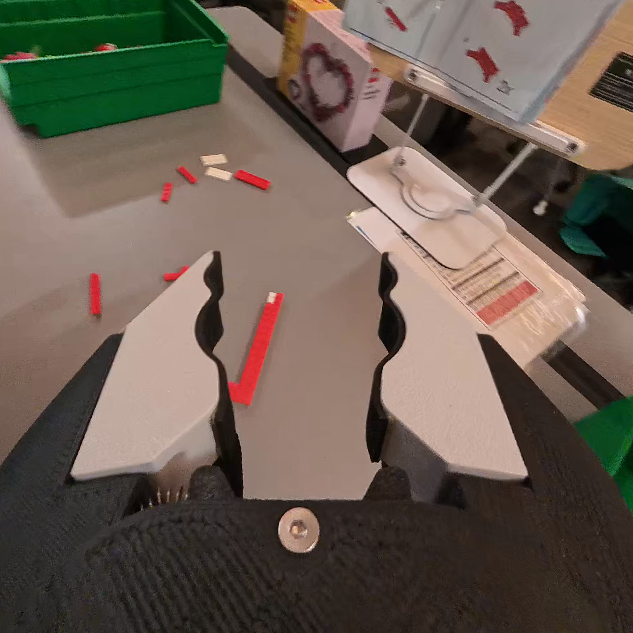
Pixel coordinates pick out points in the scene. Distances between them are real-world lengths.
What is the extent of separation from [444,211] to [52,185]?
0.53m

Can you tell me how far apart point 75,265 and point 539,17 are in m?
0.51

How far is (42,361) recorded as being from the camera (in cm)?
31.6

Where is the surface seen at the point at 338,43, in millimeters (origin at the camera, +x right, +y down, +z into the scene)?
(30, -378, 455)

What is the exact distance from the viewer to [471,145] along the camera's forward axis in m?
2.15

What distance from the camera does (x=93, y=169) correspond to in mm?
428

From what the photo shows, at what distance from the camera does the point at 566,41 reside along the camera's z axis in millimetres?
300

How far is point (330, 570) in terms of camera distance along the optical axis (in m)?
0.05

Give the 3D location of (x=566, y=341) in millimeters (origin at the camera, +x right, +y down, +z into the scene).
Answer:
(317, 28, 469)

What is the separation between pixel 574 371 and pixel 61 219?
2.075ft

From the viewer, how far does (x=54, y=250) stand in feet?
1.20

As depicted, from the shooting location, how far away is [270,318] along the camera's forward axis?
1.246 feet

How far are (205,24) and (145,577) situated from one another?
0.67m

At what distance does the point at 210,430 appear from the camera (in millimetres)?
71

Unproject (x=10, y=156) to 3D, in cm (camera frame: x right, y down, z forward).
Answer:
(-38.3, -20.2, 40.9)

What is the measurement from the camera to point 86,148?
0.44 meters

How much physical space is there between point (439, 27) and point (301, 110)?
0.891 ft

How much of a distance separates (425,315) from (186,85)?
0.56 m
